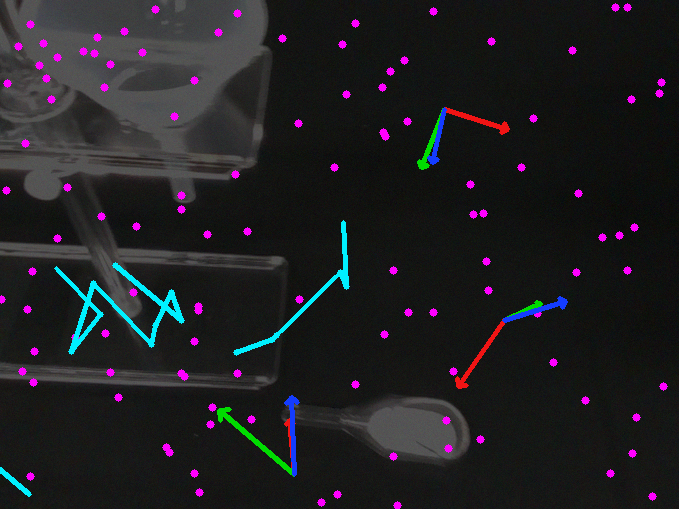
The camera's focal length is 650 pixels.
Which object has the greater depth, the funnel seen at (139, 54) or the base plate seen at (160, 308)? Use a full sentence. Comparing the base plate seen at (160, 308) and the funnel seen at (139, 54), the more distant object is the base plate.
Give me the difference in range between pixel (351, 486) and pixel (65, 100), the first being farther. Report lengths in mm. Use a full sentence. Taking pixel (65, 100) as the reference, pixel (351, 486) is farther away by 89mm.
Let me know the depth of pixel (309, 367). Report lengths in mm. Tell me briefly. The camera sees pixel (309, 367) at a depth of 408mm.
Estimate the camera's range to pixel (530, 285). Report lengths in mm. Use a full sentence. As far as I can tell, pixel (530, 285) is 453mm from the camera.
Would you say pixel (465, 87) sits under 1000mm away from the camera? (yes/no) yes
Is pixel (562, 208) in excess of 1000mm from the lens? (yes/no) no
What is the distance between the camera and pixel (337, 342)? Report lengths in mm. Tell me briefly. From the lens, pixel (337, 342) is about 420mm away.
